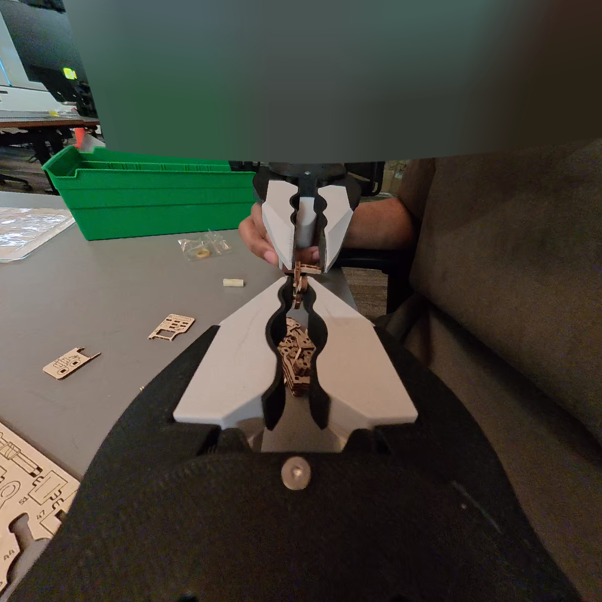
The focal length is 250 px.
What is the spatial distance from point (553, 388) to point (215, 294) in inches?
11.93

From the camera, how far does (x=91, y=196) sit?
1.154 feet

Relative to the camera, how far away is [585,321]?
128 millimetres

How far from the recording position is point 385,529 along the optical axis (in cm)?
4.3

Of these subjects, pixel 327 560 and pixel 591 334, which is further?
pixel 591 334

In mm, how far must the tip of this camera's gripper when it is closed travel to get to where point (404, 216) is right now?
259

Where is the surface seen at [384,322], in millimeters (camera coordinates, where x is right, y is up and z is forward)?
(113, -28, 339)

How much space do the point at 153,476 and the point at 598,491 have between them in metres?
0.201

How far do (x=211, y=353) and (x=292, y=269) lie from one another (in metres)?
0.083

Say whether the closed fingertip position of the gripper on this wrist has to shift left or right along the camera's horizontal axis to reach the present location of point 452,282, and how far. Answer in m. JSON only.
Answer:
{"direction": "right", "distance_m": 0.130}

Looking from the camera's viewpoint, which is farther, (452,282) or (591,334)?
(452,282)

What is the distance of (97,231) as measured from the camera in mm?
383

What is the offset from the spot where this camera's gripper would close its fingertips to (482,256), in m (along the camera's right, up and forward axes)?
(0.138, 0.020, 0.040)

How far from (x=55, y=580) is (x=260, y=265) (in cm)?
35.3

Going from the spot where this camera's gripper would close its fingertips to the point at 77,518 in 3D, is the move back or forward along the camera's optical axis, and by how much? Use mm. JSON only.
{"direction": "back", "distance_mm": 106}

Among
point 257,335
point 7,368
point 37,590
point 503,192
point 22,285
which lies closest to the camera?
point 37,590

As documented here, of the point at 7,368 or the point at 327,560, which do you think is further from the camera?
the point at 7,368

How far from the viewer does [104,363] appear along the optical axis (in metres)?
0.217

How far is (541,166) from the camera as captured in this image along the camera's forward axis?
0.506 feet

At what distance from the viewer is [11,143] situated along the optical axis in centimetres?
174.2

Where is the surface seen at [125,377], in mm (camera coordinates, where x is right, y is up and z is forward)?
(-144, -63, 207)

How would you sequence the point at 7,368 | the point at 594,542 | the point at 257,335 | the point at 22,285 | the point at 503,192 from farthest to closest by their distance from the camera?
the point at 22,285 → the point at 7,368 → the point at 503,192 → the point at 594,542 → the point at 257,335

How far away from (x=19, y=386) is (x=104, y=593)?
243mm

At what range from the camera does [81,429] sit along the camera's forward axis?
173 mm

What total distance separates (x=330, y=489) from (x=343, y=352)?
1.63 inches

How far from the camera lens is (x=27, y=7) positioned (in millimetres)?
3389

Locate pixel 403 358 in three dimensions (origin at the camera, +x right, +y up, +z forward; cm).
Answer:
(3.3, -1.9, 8.2)
